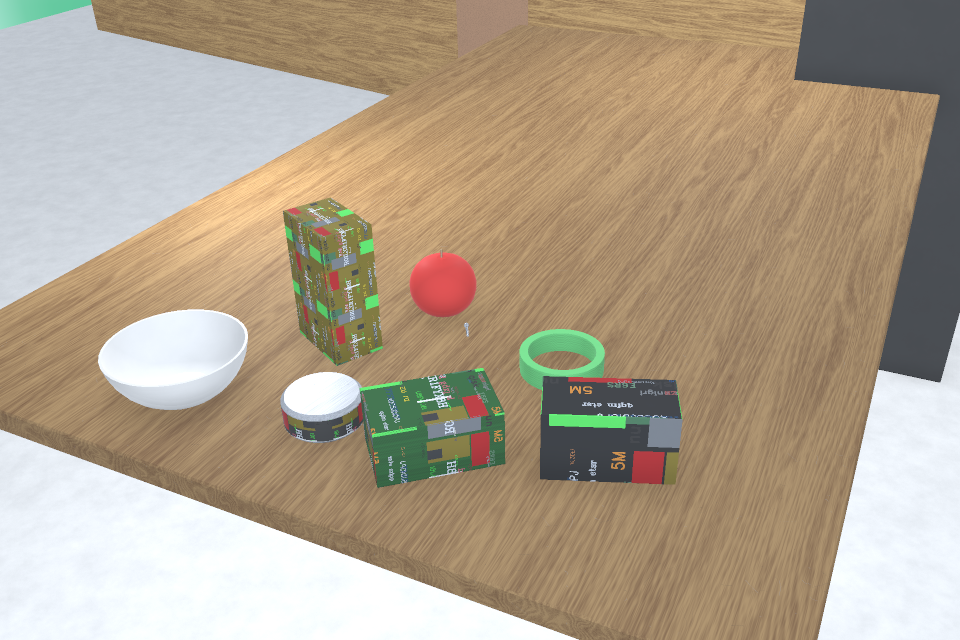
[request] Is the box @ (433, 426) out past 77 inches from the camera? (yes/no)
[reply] No.
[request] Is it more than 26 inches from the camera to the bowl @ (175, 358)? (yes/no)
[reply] Yes.
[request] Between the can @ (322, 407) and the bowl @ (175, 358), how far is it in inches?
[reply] 9.1 inches.
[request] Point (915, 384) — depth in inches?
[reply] 84.4 inches.
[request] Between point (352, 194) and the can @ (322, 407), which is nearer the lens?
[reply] The can @ (322, 407).
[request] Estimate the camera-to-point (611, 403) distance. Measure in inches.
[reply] 33.9 inches.
